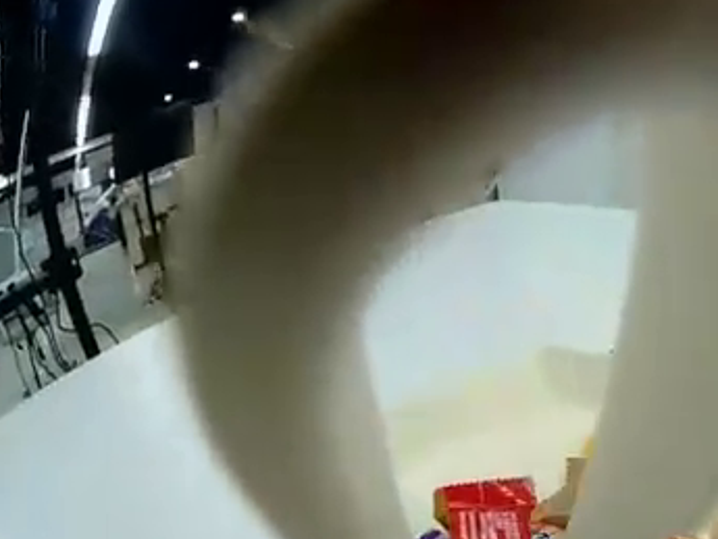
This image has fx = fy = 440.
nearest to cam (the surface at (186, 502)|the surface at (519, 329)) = surface at (186, 502)
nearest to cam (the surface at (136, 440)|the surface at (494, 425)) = surface at (494, 425)
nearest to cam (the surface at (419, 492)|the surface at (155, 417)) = surface at (419, 492)
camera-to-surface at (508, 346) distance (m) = 0.312
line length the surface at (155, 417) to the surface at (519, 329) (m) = 0.311
